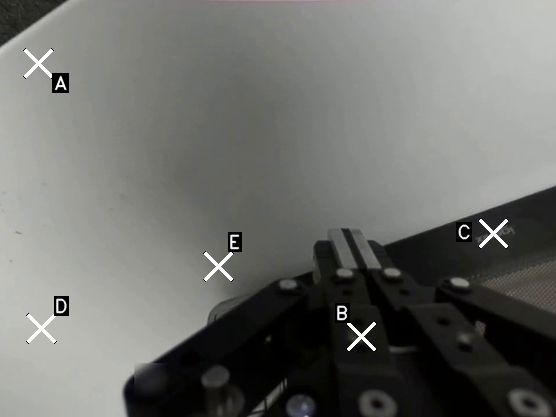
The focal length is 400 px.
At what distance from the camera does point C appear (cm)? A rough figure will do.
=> 31 cm
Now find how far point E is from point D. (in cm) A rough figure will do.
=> 22 cm
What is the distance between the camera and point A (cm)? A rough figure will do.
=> 26 cm
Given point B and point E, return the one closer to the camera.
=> Point B
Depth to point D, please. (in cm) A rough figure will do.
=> 42 cm
